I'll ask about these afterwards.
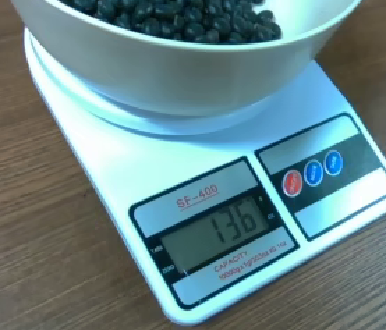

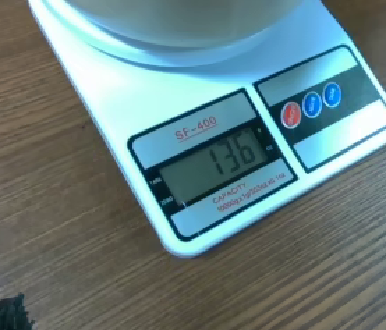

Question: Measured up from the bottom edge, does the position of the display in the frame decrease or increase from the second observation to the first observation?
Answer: decrease

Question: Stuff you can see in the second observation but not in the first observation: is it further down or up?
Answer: down

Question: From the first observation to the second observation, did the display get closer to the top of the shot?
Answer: yes

